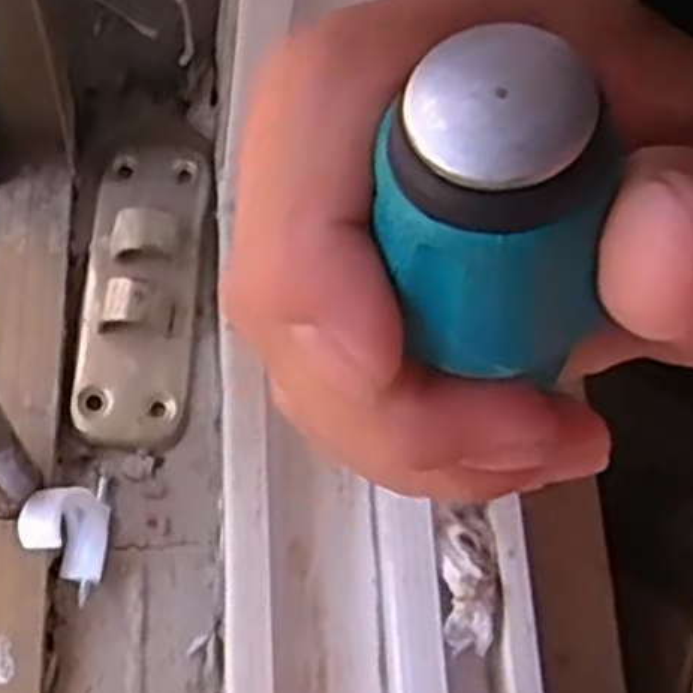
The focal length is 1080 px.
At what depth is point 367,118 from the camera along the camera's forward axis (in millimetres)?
130

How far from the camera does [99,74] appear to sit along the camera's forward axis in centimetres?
35.7

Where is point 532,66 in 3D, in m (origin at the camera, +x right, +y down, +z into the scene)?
(0.019, -0.029, 0.116)

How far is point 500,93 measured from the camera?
0.376ft

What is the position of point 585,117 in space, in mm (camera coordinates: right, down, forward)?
(24, -24, 115)

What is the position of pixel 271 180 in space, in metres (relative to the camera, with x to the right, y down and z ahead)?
(-0.010, -0.020, 0.132)

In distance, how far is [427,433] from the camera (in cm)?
15.4

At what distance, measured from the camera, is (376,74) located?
0.429ft

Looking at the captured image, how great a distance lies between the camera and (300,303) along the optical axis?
5.31 inches

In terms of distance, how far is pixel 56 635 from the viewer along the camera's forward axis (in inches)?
12.11

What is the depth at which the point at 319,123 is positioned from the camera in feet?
0.426

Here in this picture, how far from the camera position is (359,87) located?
0.427 ft
